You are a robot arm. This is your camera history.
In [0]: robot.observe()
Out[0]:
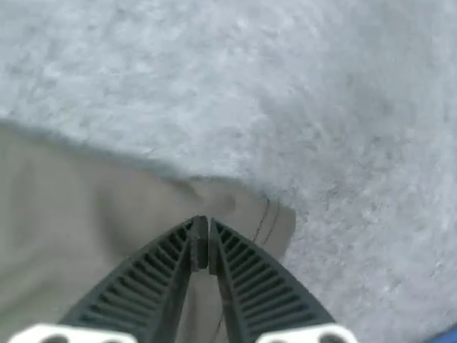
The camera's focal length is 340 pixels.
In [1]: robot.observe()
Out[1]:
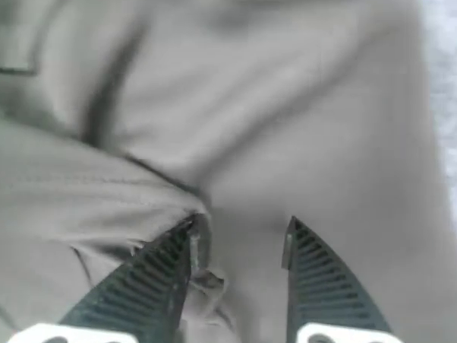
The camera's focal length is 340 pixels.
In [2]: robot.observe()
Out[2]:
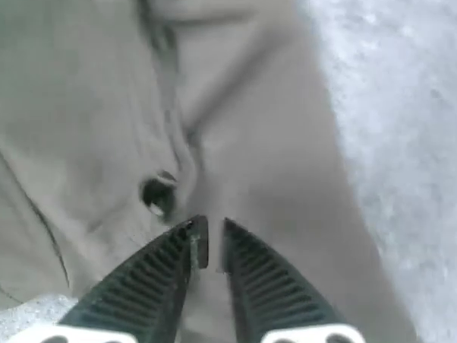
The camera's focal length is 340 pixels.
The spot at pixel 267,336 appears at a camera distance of 7.7 cm.
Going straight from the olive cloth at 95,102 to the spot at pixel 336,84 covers 9.9 cm.
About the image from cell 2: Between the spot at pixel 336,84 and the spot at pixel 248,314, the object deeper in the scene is the spot at pixel 336,84.
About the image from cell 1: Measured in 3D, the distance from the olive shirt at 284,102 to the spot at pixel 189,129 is 3.5 cm.
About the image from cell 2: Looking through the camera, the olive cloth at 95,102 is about 13.7 cm away.
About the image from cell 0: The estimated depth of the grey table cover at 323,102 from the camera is 20.3 cm.
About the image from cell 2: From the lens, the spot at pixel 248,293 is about 9.3 cm away.
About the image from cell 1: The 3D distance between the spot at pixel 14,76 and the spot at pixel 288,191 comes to 10.8 cm.
